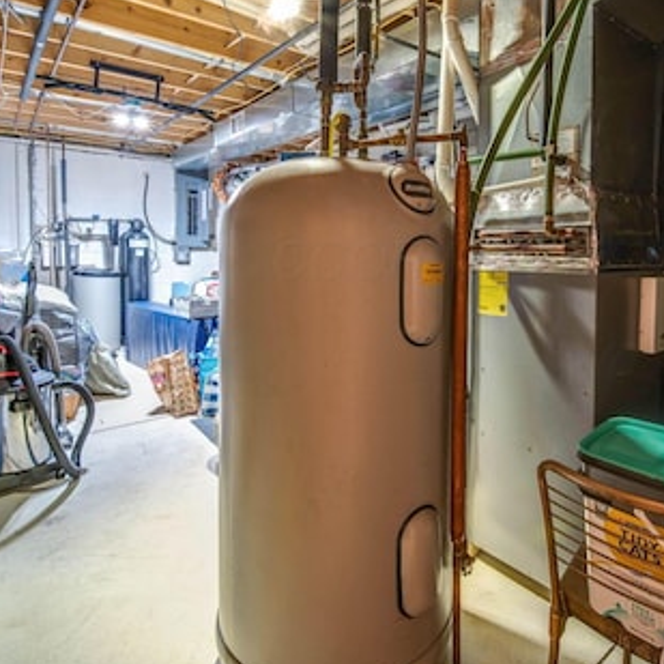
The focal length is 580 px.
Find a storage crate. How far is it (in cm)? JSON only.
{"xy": [654, 536], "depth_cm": 106.3}
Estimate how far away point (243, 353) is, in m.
1.172
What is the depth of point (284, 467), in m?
1.148
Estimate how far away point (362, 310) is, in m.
1.123
